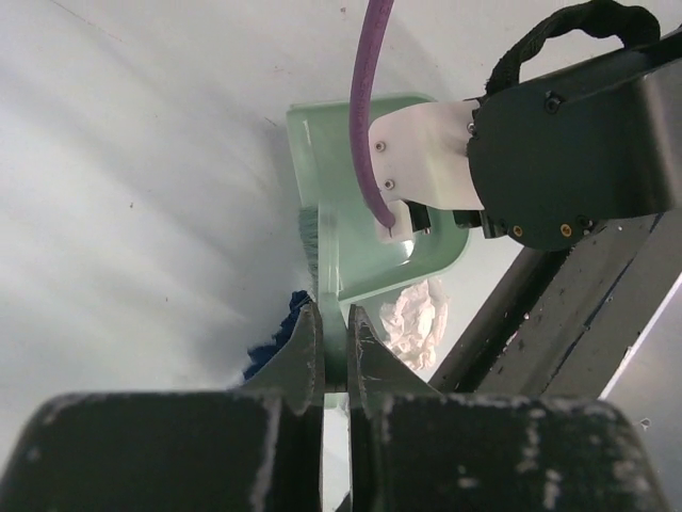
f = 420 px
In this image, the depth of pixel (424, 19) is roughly 13.2 inches.
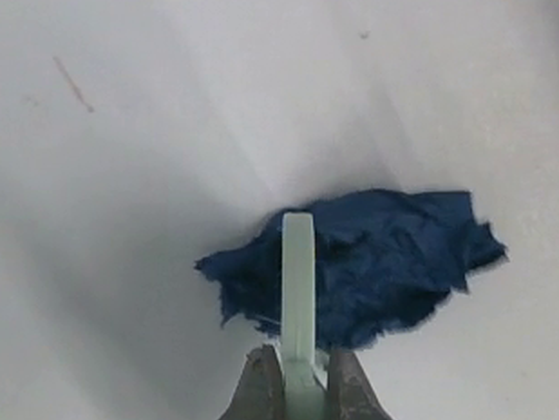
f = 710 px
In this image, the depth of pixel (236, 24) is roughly 11.8 inches.
